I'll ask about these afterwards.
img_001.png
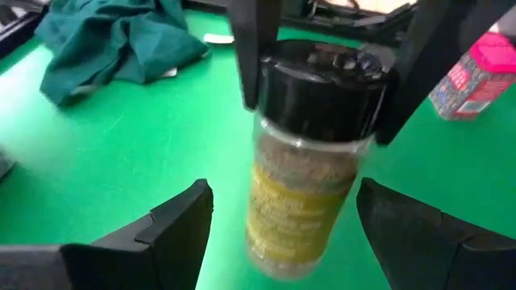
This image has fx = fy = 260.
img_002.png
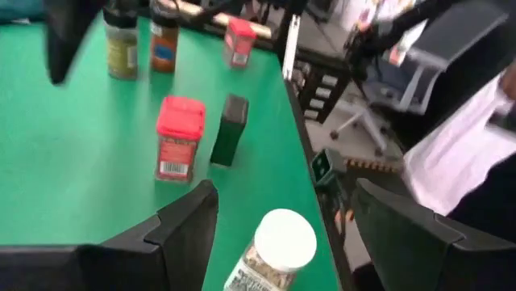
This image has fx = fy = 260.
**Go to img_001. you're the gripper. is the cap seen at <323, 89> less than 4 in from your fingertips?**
yes

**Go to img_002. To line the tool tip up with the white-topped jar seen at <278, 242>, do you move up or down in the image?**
down

